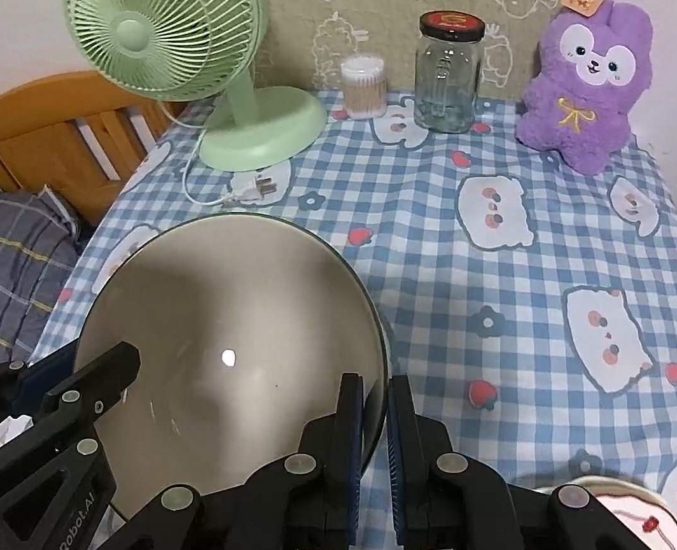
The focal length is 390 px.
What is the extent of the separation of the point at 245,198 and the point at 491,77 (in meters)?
0.357

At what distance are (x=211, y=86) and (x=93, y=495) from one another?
369mm

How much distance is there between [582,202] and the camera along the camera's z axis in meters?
0.356

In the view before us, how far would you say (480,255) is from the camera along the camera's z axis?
340 mm

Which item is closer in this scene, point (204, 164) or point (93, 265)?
point (93, 265)

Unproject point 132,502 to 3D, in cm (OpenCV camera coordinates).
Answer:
(-8.1, 8.4, 11.5)

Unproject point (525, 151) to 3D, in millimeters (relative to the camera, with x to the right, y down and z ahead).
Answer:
(223, -151, 419)

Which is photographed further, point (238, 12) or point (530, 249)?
point (530, 249)

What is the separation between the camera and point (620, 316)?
28.6 centimetres

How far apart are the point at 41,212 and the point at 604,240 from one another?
111.6cm

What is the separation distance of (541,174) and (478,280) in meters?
0.169

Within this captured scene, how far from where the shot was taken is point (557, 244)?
0.338 meters

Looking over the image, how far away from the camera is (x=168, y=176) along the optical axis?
0.459 meters

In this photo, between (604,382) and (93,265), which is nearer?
(604,382)

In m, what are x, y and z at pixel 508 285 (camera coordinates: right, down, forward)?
(0.148, 0.009, 0.320)

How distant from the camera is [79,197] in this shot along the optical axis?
32.62 inches

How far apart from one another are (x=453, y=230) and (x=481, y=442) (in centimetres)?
19.5

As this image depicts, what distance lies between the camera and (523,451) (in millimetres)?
240

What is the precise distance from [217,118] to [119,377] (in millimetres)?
429

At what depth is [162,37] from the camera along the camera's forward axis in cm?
26.3

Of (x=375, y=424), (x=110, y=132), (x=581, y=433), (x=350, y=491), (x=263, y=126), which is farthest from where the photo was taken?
(x=110, y=132)

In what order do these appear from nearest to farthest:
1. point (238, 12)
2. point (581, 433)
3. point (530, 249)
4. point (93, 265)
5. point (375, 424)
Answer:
1. point (375, 424)
2. point (581, 433)
3. point (238, 12)
4. point (530, 249)
5. point (93, 265)

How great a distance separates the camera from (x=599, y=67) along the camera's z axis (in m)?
0.307
